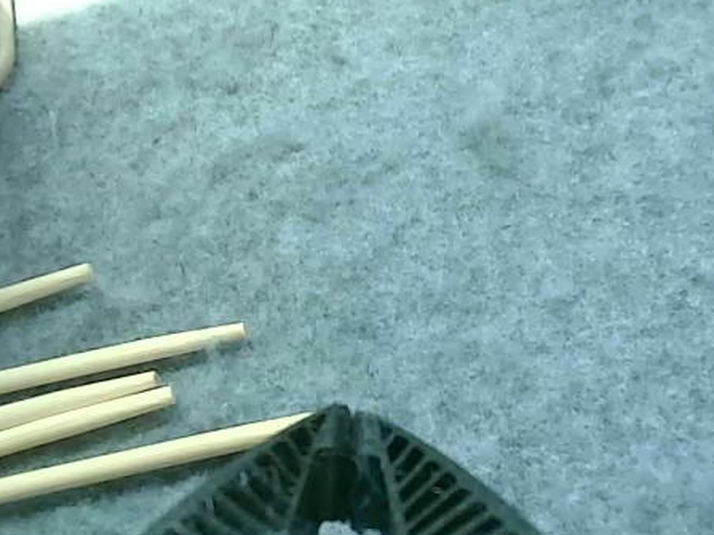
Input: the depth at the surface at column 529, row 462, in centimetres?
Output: Roughly 15.9 cm.
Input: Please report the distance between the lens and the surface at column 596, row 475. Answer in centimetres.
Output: Roughly 15.6 cm from the viewpoint.
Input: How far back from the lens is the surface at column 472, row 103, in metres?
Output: It's 0.205 m away.
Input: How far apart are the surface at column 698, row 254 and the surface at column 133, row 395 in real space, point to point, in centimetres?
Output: 14.2 cm or so.
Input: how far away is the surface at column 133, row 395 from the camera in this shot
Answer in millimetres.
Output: Roughly 172 mm.
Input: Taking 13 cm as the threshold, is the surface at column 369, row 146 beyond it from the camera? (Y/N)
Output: Y
